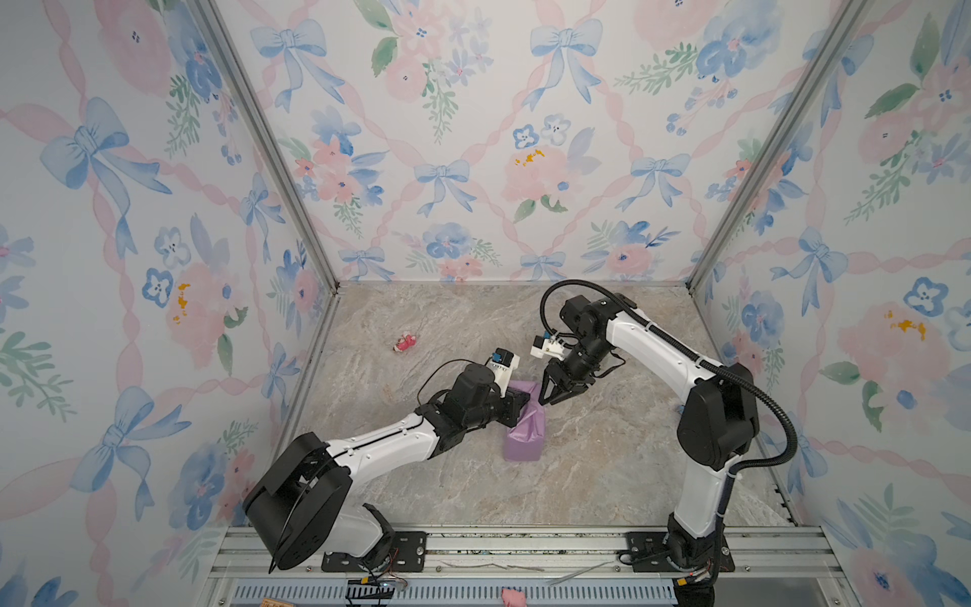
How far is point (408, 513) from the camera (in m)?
0.81
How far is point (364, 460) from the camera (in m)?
0.49
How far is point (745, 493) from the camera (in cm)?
83.6
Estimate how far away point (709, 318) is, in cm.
121.8
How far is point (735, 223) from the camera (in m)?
1.07
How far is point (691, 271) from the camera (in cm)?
126.1
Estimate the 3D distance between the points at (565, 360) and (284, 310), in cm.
75.0
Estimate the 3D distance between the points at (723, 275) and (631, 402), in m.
0.52
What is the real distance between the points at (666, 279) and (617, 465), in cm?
70.6
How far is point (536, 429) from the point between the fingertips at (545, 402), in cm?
6.5
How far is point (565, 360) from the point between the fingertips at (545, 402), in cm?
11.1
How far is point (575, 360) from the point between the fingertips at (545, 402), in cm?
13.0
